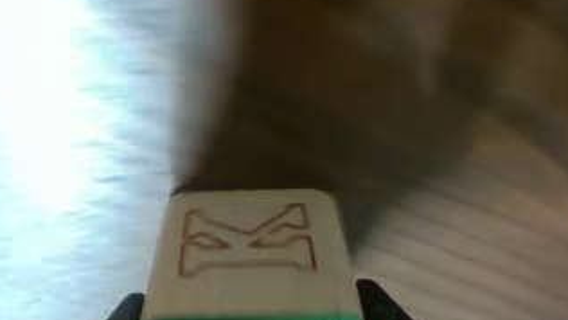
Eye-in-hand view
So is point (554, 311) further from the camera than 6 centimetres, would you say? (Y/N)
Y.

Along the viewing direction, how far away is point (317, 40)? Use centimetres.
8.7 centimetres, roughly.

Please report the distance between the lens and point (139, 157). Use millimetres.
I'd say 99 millimetres.

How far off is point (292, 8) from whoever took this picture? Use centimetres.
8.3 centimetres, roughly.

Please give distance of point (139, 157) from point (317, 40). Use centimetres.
Roughly 3.6 centimetres.

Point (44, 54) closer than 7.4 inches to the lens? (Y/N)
Y.

